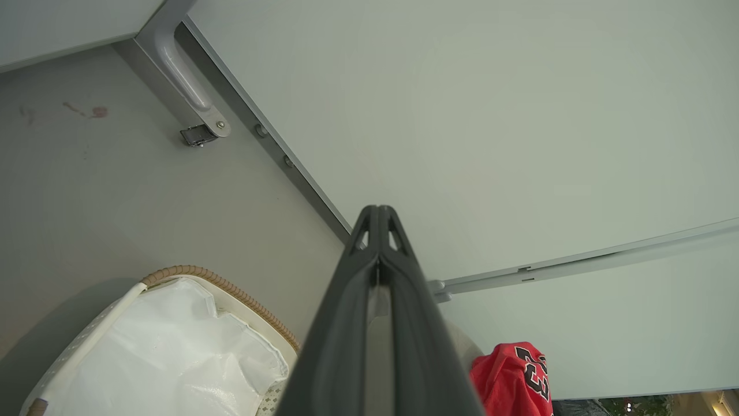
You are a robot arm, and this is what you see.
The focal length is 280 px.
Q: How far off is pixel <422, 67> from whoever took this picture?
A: 53 cm
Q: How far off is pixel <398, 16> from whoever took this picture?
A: 48 cm
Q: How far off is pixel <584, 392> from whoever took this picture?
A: 128 cm
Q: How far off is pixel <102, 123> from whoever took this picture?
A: 43 cm
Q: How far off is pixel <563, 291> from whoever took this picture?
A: 86 cm
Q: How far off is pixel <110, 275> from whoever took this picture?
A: 38 cm
